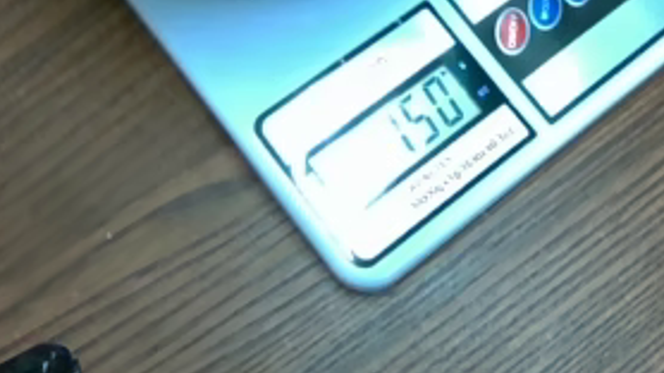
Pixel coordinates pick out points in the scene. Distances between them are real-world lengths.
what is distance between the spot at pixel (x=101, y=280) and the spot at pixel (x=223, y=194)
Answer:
around 4.3cm
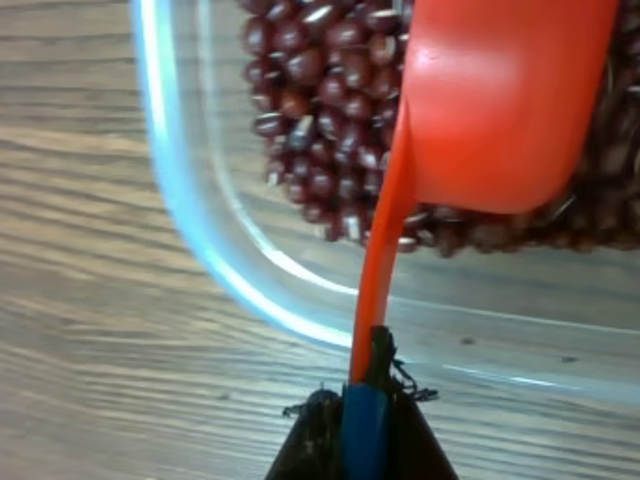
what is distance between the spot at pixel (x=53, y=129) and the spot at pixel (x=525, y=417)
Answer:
around 18.2cm
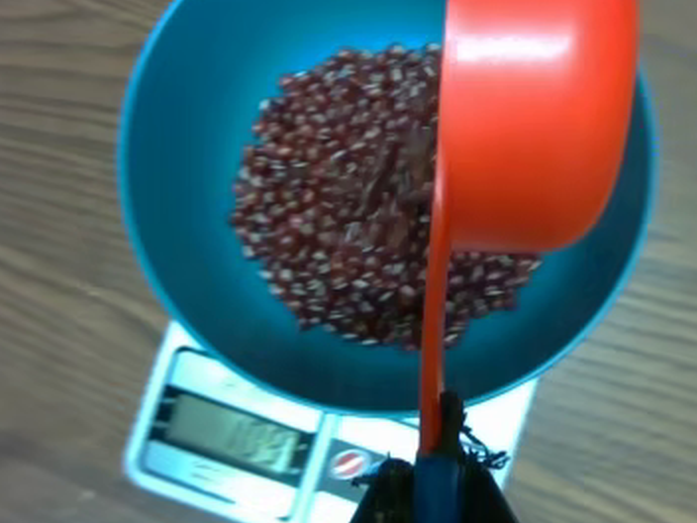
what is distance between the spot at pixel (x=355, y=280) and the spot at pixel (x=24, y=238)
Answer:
around 16.7cm
